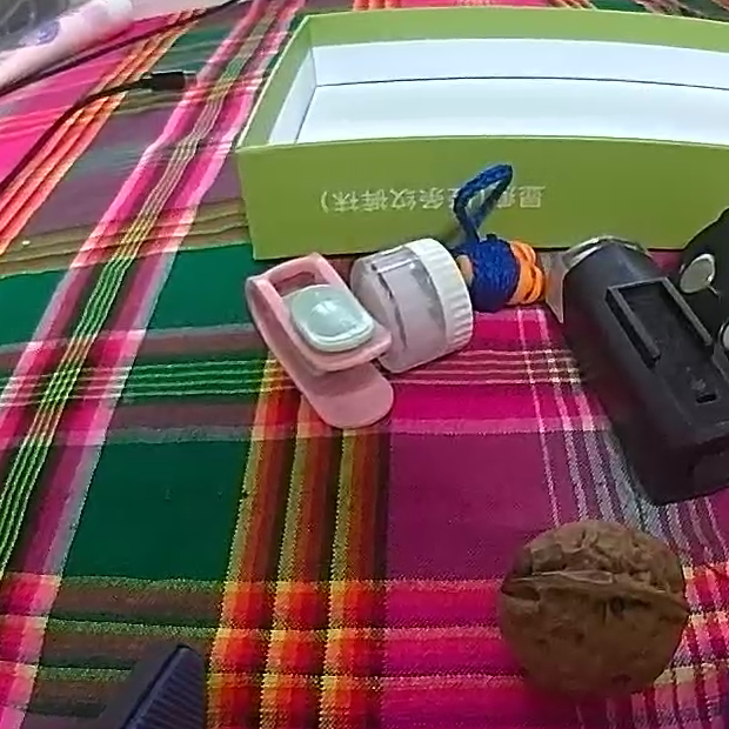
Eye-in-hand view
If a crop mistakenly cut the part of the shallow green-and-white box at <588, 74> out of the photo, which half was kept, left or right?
left
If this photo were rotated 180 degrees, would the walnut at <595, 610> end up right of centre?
no
